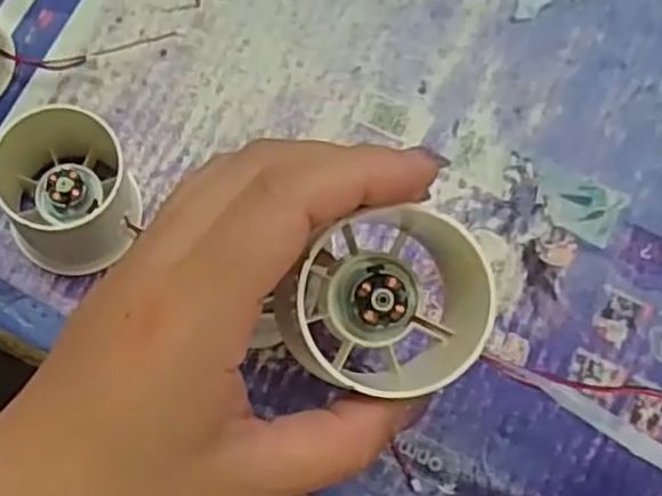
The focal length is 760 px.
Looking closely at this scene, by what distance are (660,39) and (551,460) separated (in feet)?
0.659

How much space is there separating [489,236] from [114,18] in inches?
7.69

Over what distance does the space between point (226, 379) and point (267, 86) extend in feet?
0.666

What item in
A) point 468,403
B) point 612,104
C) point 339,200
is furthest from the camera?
point 612,104

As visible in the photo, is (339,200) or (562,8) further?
(562,8)

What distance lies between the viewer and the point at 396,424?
0.214m

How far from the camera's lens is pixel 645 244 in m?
0.362

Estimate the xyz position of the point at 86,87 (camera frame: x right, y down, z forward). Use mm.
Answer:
(-112, -73, 339)

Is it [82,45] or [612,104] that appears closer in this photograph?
[82,45]

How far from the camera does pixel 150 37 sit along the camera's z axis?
35.3cm

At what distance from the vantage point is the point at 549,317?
1.130 ft

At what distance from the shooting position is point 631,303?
0.353 metres

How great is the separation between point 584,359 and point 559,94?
4.77 inches

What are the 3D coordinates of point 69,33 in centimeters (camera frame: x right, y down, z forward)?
(-12.1, -9.9, 34.4)

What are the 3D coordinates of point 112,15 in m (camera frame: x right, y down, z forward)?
(-0.103, -0.108, 0.352)

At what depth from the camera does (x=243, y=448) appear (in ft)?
0.631

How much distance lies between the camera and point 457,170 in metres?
0.357

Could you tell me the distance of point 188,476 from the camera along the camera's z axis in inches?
7.34

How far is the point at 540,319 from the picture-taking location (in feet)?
1.126

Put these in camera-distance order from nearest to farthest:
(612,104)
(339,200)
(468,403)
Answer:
(339,200) < (468,403) < (612,104)

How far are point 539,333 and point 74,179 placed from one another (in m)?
0.203
